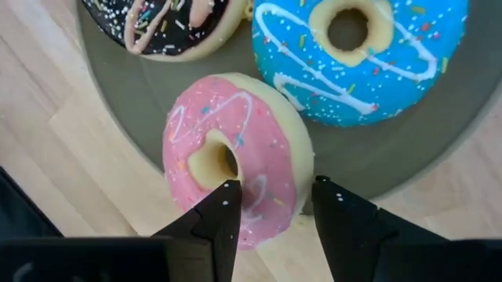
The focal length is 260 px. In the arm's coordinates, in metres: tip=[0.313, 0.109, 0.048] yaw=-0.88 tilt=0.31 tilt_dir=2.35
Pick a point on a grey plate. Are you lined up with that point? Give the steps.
Grey plate: at (392, 149)
Going straight down, the gripper lands at: (276, 185)
Offset right in the picture ~ 0.050 m
Offset up in the picture ~ 0.008 m
Picture right, in the arm's axes = (cos(yaw), sin(yaw)) = (cos(-0.88), sin(-0.88)) = (0.637, -0.771)
Picture up, in the arm's axes = (-sin(yaw), cos(yaw)) = (0.771, 0.637)
Move = offset right * picture right + offset up * picture up = 0.050 * (0.637, -0.771) + 0.008 * (0.771, 0.637) = (0.038, -0.033) m
Goal = tip + move = (0.313, 0.109) + (0.038, -0.033) = (0.351, 0.076) m
Distance to move = sqrt(0.038**2 + (-0.033)**2) = 0.050 m
Lined up (within 0.02 m)? 0.050 >= 0.02, so no
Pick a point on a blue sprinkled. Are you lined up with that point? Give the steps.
Blue sprinkled: at (357, 54)
Going straight down, the gripper lands at: (276, 185)
Offset right in the picture ~ 0.026 m
Offset up in the picture ~ 0.052 m
Picture right, in the arm's axes = (cos(yaw), sin(yaw)) = (cos(-0.88), sin(-0.88)) = (0.637, -0.771)
Picture up, in the arm's axes = (-sin(yaw), cos(yaw)) = (0.771, 0.637)
Move = offset right * picture right + offset up * picture up = 0.026 * (0.637, -0.771) + 0.052 * (0.771, 0.637) = (0.057, 0.013) m
Goal = tip + move = (0.313, 0.109) + (0.057, 0.013) = (0.370, 0.122) m
Distance to move = sqrt(0.057**2 + 0.013**2) = 0.058 m
Lined up (within 0.02 m)? 0.058 >= 0.02, so no
